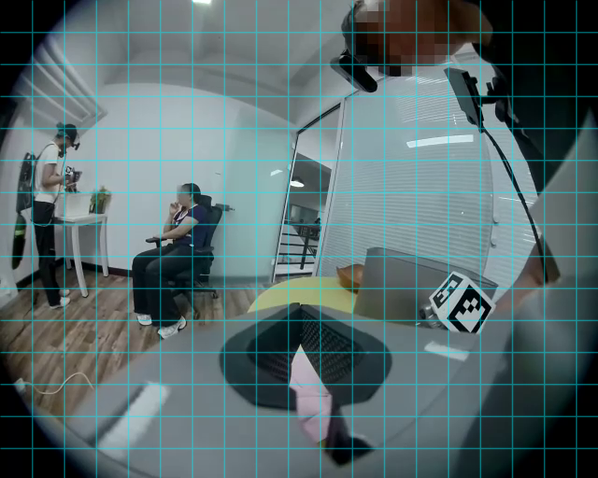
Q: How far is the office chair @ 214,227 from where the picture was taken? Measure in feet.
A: approx. 4.6ft
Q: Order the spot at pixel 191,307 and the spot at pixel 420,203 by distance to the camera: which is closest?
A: the spot at pixel 420,203
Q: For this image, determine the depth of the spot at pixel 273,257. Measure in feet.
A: approx. 6.9ft
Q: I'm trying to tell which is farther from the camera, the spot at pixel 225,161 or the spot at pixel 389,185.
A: the spot at pixel 225,161
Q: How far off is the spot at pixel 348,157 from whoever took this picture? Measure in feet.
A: approx. 3.6ft
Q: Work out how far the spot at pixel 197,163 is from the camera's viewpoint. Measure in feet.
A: approx. 4.5ft
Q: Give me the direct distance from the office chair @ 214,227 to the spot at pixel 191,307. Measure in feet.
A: approx. 3.0ft
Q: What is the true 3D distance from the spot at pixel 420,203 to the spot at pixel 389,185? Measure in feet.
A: approx. 0.8ft
